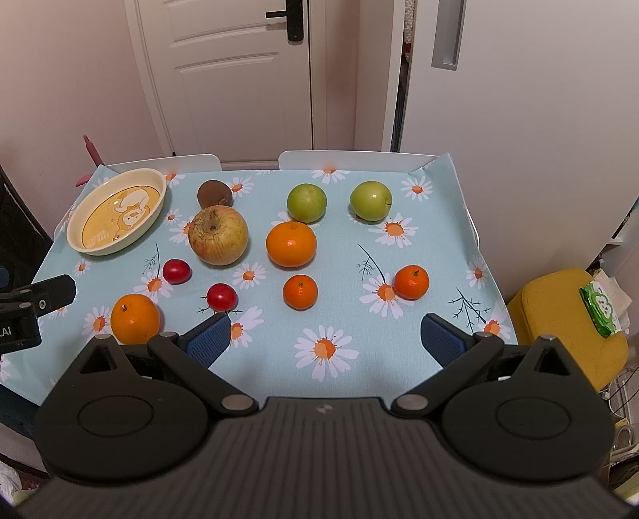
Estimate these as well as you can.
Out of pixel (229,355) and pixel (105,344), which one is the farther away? pixel (229,355)
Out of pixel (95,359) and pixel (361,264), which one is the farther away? pixel (361,264)
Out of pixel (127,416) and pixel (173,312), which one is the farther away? pixel (173,312)
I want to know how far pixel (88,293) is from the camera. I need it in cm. 32.4 cm
